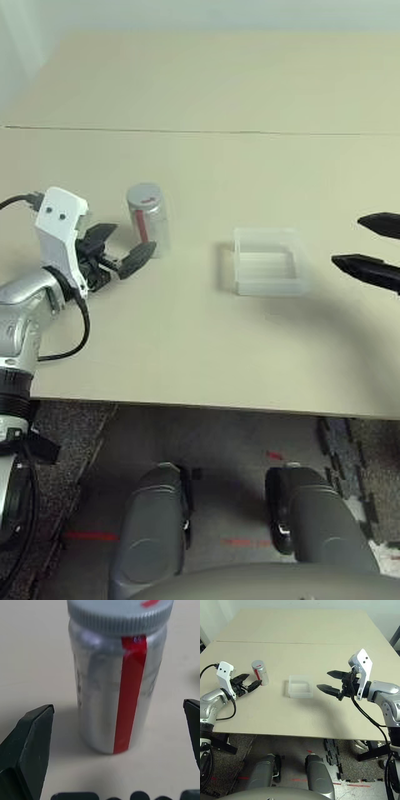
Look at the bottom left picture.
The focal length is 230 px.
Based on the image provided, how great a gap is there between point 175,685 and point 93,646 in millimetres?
131

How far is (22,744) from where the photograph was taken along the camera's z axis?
8.6 cm

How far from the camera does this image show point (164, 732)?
0.179 m

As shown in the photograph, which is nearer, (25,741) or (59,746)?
(25,741)

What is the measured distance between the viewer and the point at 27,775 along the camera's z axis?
3.24 inches

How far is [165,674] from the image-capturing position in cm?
21.8

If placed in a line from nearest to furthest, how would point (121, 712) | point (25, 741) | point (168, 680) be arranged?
point (25, 741)
point (121, 712)
point (168, 680)

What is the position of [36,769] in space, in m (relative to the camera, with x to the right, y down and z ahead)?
(-0.026, 0.028, 0.093)

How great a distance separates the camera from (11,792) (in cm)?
7.9

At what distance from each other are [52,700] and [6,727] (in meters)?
0.043

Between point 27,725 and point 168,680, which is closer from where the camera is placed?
point 27,725

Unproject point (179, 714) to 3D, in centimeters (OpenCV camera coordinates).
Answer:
(6.6, 1.2, 19.0)

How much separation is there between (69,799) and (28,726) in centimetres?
4.1

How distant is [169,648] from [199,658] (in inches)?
1.24

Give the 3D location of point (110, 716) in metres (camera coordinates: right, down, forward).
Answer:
(0.006, 0.010, 0.133)

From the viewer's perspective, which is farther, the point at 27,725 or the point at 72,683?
the point at 72,683

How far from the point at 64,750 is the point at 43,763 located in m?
0.070

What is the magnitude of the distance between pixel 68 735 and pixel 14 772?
0.339 feet

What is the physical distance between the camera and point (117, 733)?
0.146 meters

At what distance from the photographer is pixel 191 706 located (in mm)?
112

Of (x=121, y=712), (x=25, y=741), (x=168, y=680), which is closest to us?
(x=25, y=741)

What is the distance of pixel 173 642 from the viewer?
0.818 ft

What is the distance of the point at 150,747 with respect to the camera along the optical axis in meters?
0.170
